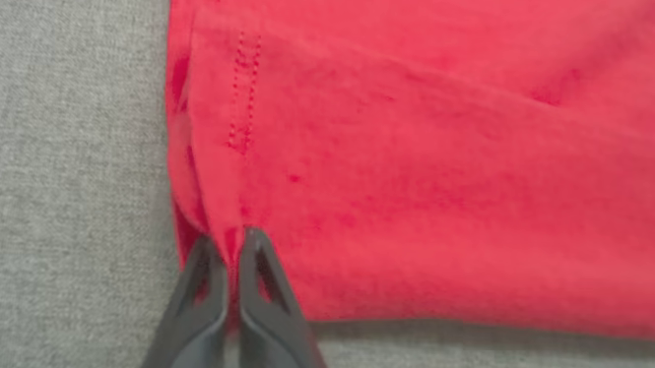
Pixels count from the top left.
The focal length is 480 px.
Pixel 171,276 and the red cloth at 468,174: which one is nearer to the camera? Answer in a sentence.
It looks like pixel 171,276 is nearer.
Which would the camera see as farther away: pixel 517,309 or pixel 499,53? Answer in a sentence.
I'd go with pixel 499,53.
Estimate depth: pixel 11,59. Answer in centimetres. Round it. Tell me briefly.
Maybe 12 cm.
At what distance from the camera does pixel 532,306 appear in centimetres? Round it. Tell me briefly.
Roughly 14 cm from the viewpoint.
